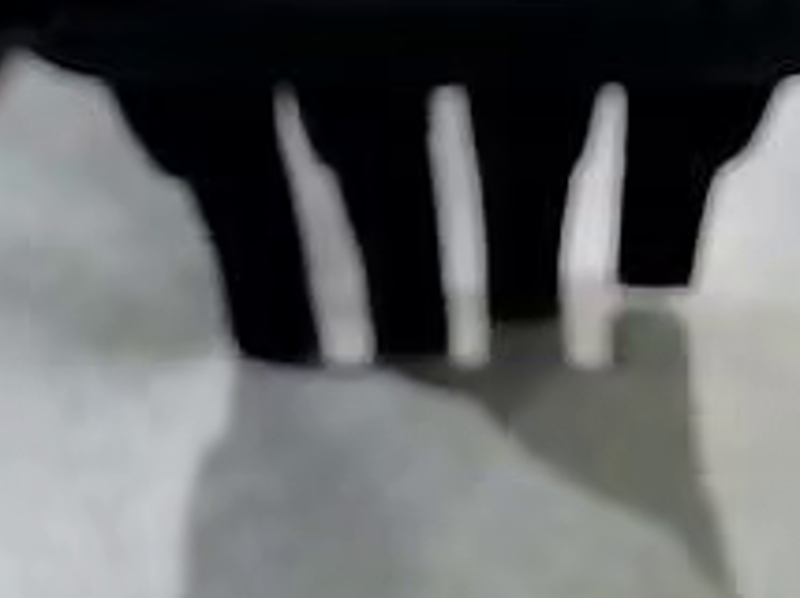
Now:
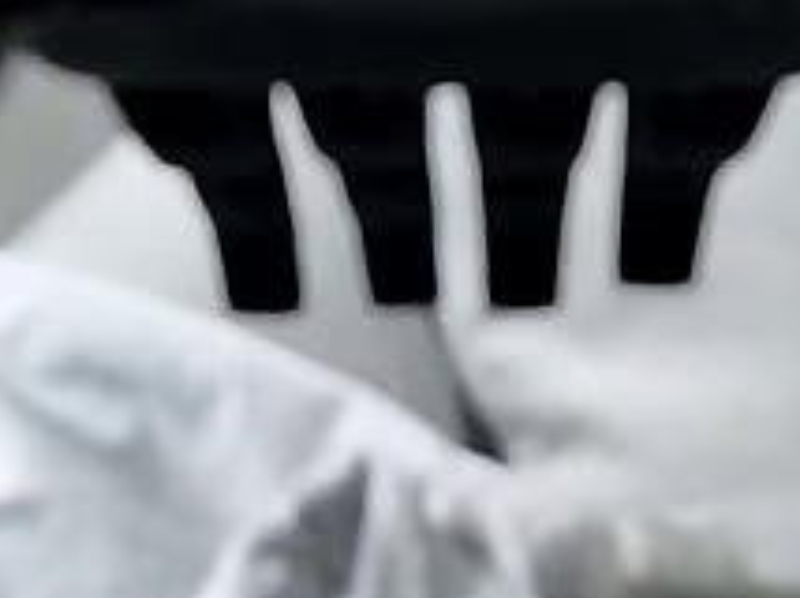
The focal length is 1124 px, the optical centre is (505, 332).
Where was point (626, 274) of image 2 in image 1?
on the gripper
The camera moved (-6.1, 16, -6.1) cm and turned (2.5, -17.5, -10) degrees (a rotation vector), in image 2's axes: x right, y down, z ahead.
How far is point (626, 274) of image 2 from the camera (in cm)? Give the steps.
In image 1: it moves with the camera, so can't triangulate
Depth by eye ~ 11.8 cm
